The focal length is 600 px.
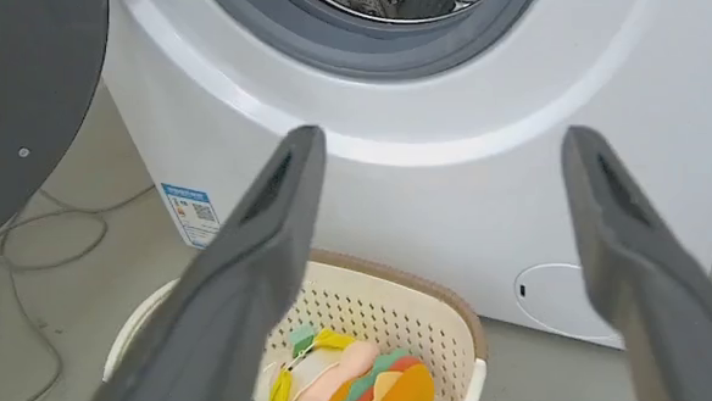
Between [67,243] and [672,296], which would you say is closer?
[672,296]

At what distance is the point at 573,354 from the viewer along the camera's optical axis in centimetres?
64.4

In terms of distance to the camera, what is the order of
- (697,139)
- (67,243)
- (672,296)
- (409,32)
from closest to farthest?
(672,296) < (697,139) < (409,32) < (67,243)

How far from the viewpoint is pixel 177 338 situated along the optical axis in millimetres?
78

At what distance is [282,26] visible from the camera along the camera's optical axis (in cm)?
52.8

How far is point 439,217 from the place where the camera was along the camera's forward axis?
57.4 cm

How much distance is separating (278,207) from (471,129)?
0.426m

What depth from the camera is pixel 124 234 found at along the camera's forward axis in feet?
3.058

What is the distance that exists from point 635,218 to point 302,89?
1.626 ft

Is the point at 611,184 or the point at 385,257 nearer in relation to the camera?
the point at 611,184

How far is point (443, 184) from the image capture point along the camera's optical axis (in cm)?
54.2

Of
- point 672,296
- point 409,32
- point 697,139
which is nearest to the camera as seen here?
point 672,296

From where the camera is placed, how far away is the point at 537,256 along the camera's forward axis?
556 millimetres

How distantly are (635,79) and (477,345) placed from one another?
244mm

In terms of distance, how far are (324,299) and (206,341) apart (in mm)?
559

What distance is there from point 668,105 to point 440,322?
28.0 centimetres

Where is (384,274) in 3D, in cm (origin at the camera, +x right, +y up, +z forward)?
(2.7, -6.7, 57.6)

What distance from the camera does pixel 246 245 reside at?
0.294ft

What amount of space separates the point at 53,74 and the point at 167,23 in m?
0.112

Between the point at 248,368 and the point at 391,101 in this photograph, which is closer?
the point at 248,368

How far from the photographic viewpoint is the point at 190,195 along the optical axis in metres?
0.745

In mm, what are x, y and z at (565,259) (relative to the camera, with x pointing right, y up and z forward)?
(189, -53, 540)

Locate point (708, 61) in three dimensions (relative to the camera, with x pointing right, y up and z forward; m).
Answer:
(0.228, 0.089, 0.357)
